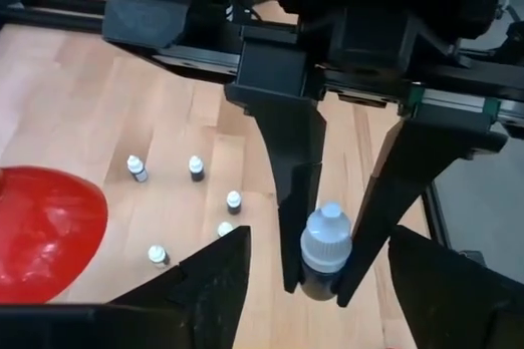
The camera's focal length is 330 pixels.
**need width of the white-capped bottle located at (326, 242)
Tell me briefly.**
Best guess: 17 mm.

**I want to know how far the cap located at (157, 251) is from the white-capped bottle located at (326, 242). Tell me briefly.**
Around 319 mm, point to point.

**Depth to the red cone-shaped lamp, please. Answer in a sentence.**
It's about 224 mm away.

